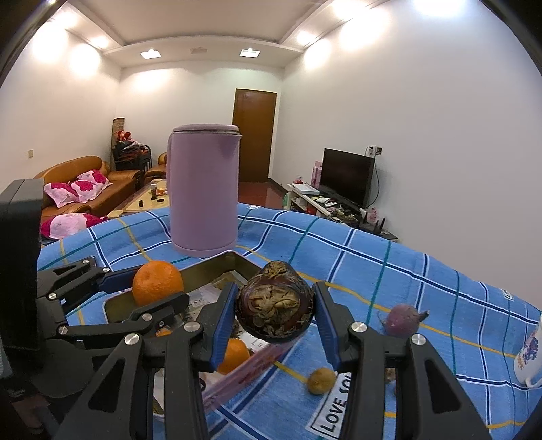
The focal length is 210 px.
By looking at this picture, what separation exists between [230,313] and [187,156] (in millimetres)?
277

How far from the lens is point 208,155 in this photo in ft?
0.964

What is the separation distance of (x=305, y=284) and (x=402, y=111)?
1.790m

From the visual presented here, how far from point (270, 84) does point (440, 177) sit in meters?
3.996

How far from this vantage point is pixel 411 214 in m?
1.285

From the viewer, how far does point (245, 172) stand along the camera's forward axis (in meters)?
4.301

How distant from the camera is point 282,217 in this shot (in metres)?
0.427

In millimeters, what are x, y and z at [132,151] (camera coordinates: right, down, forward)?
(-2580, -1492, 2952)

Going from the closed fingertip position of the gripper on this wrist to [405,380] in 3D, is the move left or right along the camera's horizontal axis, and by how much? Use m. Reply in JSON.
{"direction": "right", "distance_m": 0.046}

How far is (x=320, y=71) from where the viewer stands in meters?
2.231

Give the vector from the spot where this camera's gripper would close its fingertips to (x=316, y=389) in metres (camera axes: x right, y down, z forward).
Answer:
(0.039, 0.108, 0.020)

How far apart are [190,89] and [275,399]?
183.05 inches

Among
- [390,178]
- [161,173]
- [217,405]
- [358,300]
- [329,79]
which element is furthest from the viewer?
[161,173]

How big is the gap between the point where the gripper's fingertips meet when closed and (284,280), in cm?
2.7

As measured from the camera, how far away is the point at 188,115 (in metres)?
3.453

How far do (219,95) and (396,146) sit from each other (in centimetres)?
363.0

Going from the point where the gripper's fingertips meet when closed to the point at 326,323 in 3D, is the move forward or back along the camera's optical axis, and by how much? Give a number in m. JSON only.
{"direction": "back", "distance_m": 0.047}

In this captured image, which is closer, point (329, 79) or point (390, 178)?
point (390, 178)

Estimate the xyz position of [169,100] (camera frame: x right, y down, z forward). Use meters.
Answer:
(-2.100, -2.683, 3.178)

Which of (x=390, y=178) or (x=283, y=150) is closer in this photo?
(x=390, y=178)

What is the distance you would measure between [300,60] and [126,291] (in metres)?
4.131

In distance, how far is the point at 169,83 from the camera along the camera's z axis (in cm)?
301.9

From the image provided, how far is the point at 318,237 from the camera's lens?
37.4 centimetres

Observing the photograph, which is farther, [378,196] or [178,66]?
[178,66]

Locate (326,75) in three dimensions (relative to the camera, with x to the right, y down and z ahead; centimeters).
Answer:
(71.1, -208.9, 212.1)

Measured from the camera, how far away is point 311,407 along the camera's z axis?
0.141 metres

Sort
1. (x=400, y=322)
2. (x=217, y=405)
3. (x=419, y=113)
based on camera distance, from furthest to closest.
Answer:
(x=419, y=113), (x=400, y=322), (x=217, y=405)
